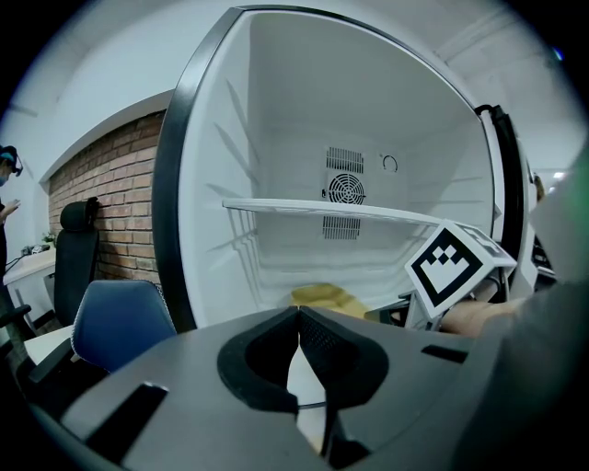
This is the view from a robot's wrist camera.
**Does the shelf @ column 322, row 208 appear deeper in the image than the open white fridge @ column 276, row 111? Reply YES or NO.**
NO

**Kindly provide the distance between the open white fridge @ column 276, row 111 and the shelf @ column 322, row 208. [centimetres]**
approx. 23.3 cm

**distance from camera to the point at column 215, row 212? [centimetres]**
approx. 8.9 cm

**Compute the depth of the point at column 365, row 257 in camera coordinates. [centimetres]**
approx. 31.8 cm

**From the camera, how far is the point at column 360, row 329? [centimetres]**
approx. 6.6 cm

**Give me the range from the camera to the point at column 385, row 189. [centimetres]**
approx. 29.2 cm

